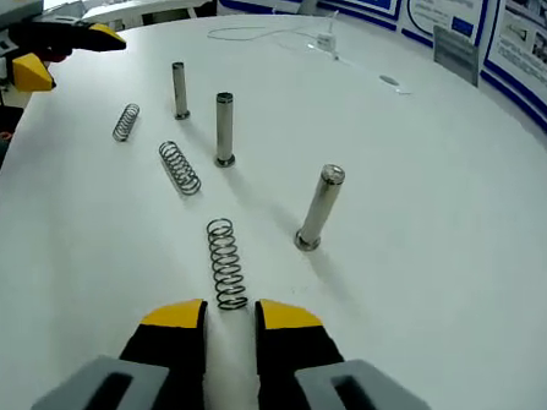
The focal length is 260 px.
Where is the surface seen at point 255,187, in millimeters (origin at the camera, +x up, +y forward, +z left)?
(12, 188, 13)

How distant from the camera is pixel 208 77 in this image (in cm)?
31.6

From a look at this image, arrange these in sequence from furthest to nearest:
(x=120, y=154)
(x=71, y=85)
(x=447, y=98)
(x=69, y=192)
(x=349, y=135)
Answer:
(x=447, y=98) → (x=71, y=85) → (x=349, y=135) → (x=120, y=154) → (x=69, y=192)

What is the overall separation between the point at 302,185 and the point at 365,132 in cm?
12.1

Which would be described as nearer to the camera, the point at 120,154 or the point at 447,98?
the point at 120,154

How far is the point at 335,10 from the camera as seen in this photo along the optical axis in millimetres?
2010

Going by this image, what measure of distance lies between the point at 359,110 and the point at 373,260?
0.21 metres

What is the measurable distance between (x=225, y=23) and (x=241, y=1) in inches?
141.27

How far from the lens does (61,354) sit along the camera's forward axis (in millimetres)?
86

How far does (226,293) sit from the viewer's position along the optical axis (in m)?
0.13

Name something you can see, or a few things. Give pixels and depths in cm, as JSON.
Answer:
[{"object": "spring", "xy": [225, 263], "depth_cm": 14.5}]

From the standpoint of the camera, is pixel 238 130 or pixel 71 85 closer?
pixel 238 130

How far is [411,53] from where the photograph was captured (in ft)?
2.34

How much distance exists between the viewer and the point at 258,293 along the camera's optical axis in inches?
5.35

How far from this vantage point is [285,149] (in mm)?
223

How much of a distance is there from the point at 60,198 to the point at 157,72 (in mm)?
259

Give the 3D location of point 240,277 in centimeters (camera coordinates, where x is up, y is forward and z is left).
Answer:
(-4.1, 14.1, 1.8)

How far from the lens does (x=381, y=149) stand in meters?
0.24
